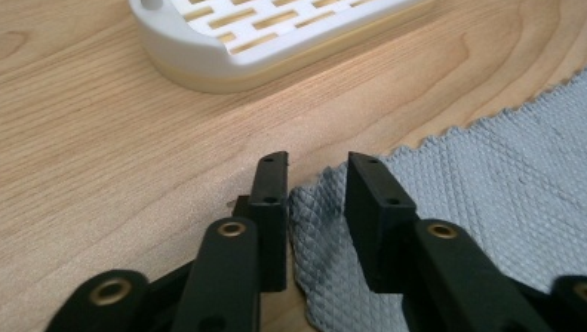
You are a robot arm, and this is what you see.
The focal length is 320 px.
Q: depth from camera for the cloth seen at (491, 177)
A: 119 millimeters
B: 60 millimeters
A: A
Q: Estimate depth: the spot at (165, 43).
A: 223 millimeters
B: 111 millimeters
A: B
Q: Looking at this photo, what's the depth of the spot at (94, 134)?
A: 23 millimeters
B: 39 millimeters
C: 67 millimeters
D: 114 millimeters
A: D
